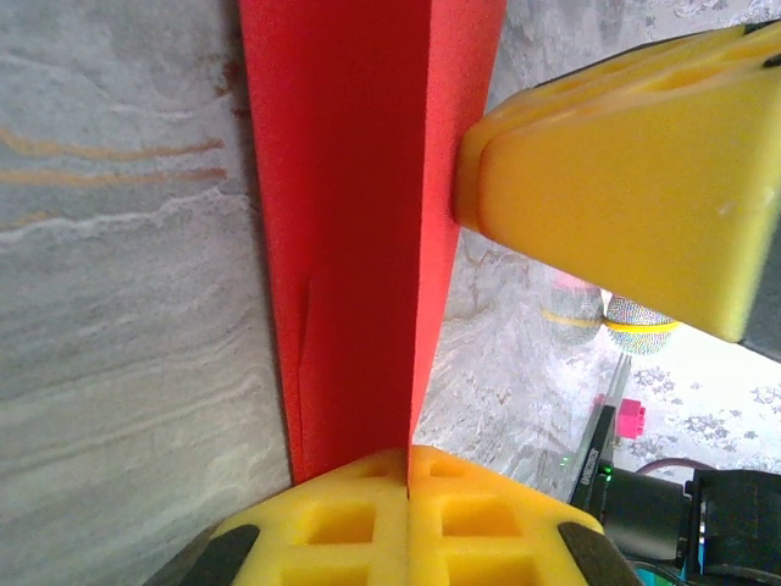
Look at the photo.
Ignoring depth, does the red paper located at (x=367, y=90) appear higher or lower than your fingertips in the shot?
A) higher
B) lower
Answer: A
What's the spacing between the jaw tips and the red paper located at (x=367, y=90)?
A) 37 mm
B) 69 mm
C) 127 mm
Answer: B
